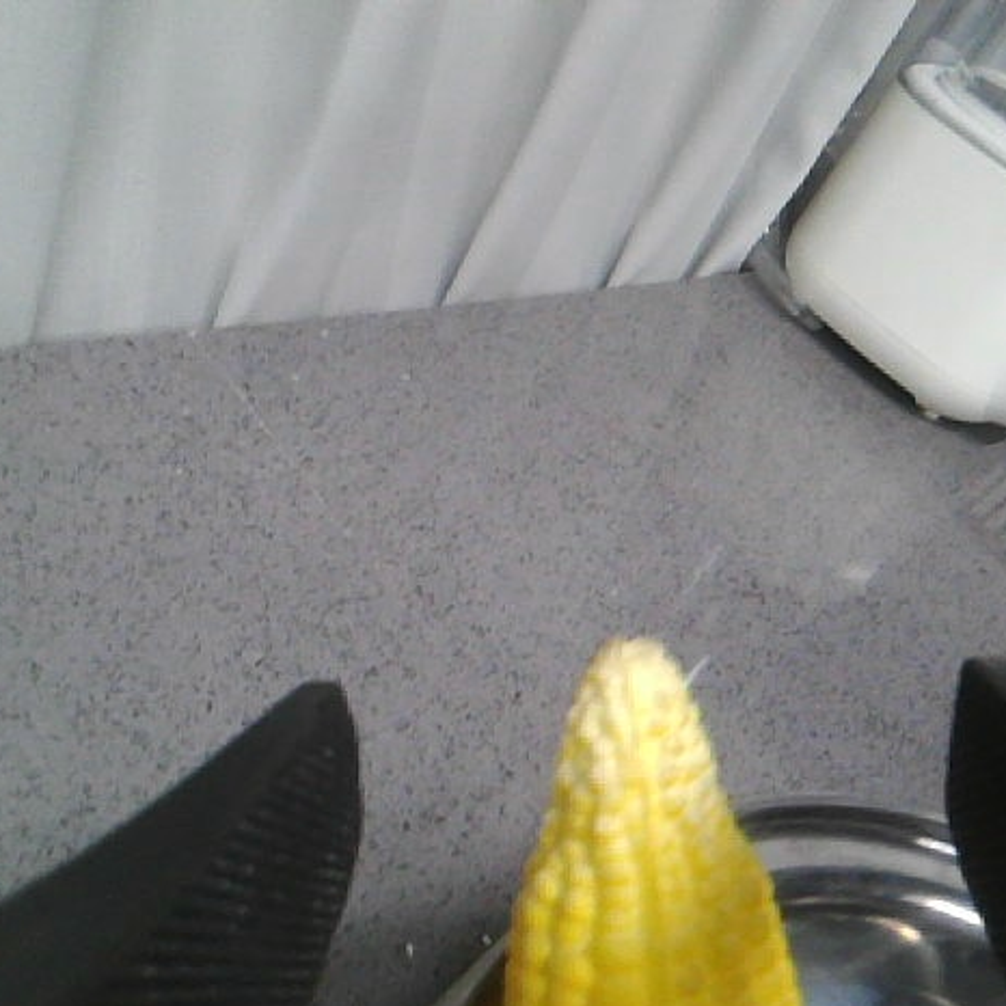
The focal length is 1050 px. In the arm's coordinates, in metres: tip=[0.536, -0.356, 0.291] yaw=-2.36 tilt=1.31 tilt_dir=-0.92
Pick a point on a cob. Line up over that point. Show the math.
Cob: at (648, 933)
Where the gripper would land: (551, 860)
Error right in the picture ≈ 0.013 m
Error up in the picture ≈ -0.008 m
Picture right, in the arm's axes = (cos(yaw), sin(yaw)) = (cos(-2.36), sin(-2.36)) = (-0.710, -0.704)
Picture up, in the arm's axes = (-sin(yaw), cos(yaw)) = (0.704, -0.710)
Move = error right × picture right + error up × picture up = 0.013 × (-0.710, -0.704) + (-0.008) × (0.704, -0.710) = (-0.015, -0.003) m
Target = tip + move = (0.536, -0.356) + (-0.015, -0.003) = (0.521, -0.359) m
Distance to move = √((-0.015)² + (-0.003)²) = 0.015 m
Lined up before moving (within 0.02 m)? 0.015 < 0.02, so yes
